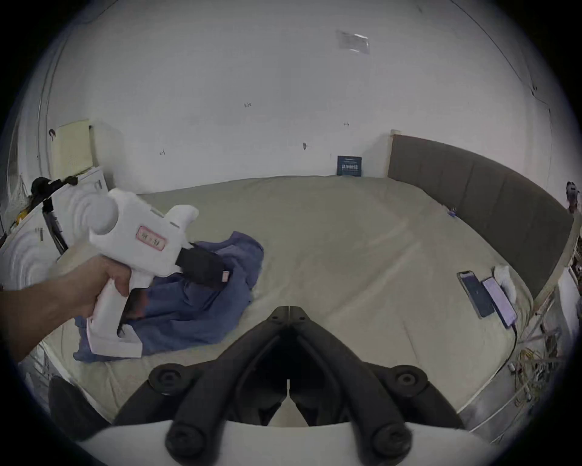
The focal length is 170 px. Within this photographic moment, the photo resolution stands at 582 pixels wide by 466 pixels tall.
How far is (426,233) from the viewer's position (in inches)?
16.51

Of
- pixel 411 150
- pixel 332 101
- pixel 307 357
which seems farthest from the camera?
pixel 332 101

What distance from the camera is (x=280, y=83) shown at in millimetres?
757

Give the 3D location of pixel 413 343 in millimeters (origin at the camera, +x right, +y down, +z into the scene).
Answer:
(200, 180, 197)

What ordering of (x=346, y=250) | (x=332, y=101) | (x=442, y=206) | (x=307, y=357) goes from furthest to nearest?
(x=332, y=101), (x=442, y=206), (x=346, y=250), (x=307, y=357)

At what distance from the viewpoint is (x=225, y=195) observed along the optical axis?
73.6 cm

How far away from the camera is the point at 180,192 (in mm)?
864

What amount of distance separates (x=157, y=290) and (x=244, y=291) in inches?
7.50

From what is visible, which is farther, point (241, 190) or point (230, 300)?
point (241, 190)

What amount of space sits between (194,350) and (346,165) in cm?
118.4

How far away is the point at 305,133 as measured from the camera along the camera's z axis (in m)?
0.936

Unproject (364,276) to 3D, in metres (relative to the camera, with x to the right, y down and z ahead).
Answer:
(0.151, 0.089, 0.325)

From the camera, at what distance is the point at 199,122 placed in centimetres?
82.7

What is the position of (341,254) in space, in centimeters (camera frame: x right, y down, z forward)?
(11.5, 4.9, 38.2)

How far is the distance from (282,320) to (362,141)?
119.5cm

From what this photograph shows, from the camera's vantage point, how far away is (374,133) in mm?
938

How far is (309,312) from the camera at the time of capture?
0.268 m

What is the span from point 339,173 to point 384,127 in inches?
18.82

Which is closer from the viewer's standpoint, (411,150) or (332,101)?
(411,150)

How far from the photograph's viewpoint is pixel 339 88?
2.565 ft

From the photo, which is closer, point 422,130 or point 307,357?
point 307,357

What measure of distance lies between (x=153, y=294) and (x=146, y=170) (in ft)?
3.894

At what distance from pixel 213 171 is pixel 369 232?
99.5 centimetres
